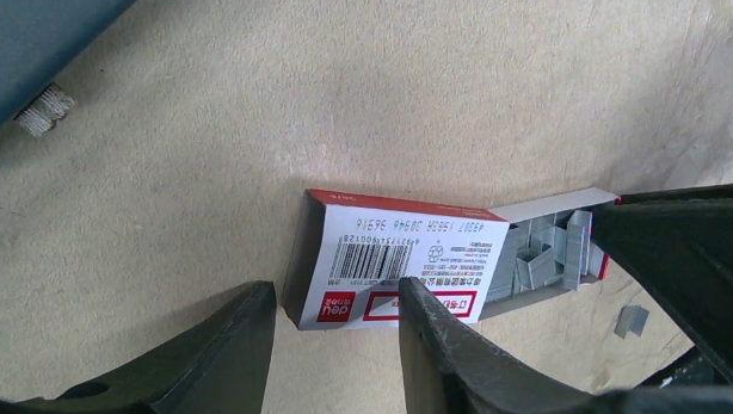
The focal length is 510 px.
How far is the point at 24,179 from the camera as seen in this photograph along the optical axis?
0.371ft

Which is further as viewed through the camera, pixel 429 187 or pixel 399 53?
pixel 429 187

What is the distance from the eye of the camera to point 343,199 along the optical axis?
0.144 m

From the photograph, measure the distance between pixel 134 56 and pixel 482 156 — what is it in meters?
0.111

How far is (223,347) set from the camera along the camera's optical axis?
9.2 centimetres

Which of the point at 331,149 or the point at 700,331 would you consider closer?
the point at 331,149

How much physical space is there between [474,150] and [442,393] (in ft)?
0.368

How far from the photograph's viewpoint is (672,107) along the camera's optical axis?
0.705 feet

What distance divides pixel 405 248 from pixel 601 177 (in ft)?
0.340

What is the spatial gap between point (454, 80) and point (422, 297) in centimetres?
7.2

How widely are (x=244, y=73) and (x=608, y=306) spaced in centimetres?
19.9

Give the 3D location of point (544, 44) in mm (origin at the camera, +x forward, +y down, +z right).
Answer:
(171, -54, 60)

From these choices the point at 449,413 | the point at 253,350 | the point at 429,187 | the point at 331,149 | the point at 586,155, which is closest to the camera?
the point at 449,413

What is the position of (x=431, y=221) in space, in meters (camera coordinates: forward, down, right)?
(0.152, 0.004, 0.019)

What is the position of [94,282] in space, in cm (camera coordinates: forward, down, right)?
(12.7, 1.9, -6.8)

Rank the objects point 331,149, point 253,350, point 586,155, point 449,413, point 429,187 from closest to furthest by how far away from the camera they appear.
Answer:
point 449,413 < point 253,350 < point 331,149 < point 429,187 < point 586,155

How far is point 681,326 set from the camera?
0.172m

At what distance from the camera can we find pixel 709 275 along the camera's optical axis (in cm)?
16.5

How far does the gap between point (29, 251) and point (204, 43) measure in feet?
0.208

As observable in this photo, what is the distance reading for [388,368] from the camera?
0.609 feet

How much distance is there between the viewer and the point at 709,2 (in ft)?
0.671

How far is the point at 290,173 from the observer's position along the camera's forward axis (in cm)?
14.3

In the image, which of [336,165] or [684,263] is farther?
[684,263]
